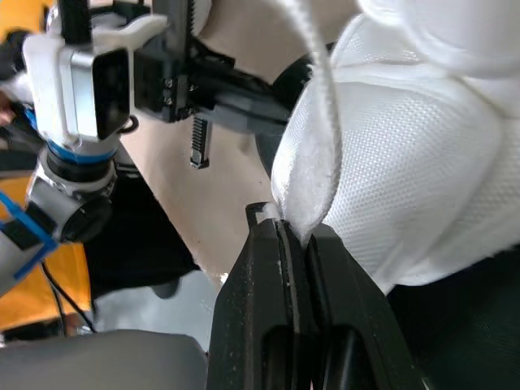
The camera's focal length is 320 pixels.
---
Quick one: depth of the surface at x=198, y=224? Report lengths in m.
0.311
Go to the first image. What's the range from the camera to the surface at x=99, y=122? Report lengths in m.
0.150
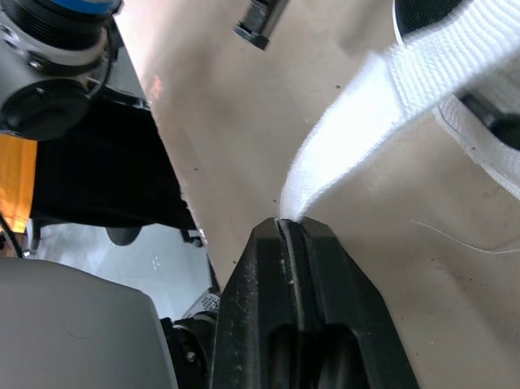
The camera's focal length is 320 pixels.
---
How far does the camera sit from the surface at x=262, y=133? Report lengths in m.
0.177
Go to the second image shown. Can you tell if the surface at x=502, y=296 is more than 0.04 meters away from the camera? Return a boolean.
true
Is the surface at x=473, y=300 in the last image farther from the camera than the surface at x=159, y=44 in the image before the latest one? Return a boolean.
false
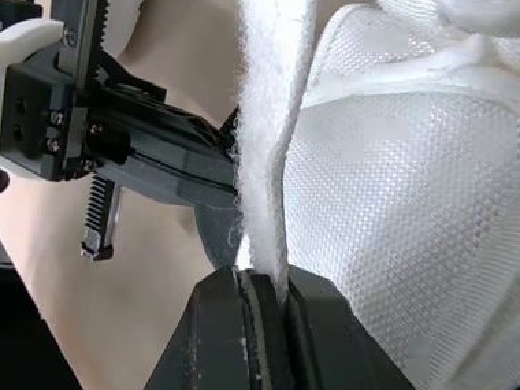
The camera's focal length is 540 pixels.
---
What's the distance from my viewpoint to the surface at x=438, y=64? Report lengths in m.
0.119
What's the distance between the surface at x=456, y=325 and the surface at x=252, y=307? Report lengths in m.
0.052
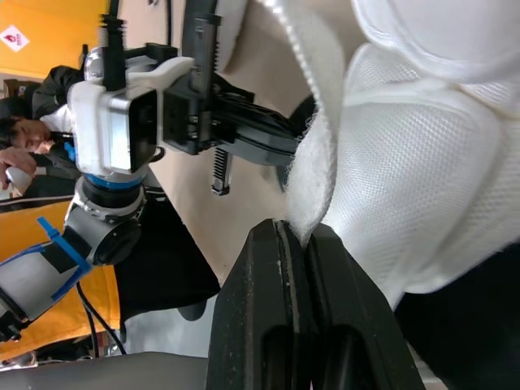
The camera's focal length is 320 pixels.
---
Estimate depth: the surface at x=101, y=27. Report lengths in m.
0.148
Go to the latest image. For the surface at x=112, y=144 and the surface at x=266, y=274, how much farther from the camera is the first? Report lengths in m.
0.099
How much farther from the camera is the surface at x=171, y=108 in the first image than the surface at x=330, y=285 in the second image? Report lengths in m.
0.118
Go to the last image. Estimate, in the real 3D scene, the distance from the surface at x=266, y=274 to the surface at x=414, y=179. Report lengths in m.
0.080
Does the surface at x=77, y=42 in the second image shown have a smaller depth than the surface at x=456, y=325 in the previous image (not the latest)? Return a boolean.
false
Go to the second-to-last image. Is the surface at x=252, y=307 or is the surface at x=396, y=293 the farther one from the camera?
surface at x=396, y=293
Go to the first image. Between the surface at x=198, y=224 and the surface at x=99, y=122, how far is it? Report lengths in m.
0.173
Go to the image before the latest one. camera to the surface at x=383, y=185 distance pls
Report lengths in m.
0.112
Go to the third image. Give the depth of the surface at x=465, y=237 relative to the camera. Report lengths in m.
0.102
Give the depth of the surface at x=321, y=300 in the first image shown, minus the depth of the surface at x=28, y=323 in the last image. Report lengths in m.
-0.238
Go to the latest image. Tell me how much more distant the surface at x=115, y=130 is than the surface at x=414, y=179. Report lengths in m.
0.041
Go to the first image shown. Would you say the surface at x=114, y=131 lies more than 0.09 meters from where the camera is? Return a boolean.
true
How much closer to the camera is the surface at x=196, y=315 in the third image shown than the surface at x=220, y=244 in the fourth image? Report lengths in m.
0.252
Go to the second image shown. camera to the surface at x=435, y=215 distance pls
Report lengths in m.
0.110
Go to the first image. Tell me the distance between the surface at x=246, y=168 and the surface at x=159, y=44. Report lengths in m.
0.108
